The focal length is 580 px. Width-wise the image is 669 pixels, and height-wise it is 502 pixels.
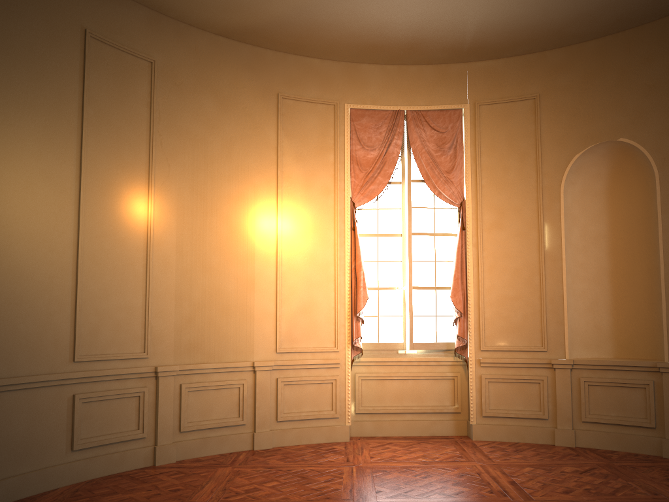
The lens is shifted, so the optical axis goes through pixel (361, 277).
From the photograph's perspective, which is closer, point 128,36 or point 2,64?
point 2,64

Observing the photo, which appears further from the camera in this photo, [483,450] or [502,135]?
[502,135]

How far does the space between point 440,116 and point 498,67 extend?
834mm

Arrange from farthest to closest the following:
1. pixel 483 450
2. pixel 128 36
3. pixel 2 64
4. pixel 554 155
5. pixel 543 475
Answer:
1. pixel 554 155
2. pixel 483 450
3. pixel 128 36
4. pixel 543 475
5. pixel 2 64

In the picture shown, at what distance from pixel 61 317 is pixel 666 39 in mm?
6101

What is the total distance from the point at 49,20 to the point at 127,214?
64.8 inches

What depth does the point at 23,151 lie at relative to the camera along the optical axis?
14.4 ft

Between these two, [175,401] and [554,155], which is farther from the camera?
[554,155]

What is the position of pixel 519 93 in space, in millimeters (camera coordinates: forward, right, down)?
(6479, 1765, -2056)

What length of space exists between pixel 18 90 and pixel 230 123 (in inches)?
81.8

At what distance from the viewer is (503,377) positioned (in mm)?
6272

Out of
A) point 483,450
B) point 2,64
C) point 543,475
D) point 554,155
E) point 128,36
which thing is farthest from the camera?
point 554,155

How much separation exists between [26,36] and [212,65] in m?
1.86

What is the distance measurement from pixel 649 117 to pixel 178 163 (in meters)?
4.67

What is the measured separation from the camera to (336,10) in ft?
18.2

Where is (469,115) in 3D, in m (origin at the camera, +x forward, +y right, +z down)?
(6.61, 1.23, -1.85)

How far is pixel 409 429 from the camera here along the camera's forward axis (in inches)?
258

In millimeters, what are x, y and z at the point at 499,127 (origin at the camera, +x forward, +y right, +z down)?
(6520, 1555, -1694)

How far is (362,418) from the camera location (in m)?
6.59

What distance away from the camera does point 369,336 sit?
6.66 meters

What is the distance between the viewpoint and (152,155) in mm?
5415

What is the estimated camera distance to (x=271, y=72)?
20.7 feet

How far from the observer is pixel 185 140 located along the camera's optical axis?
5698 mm
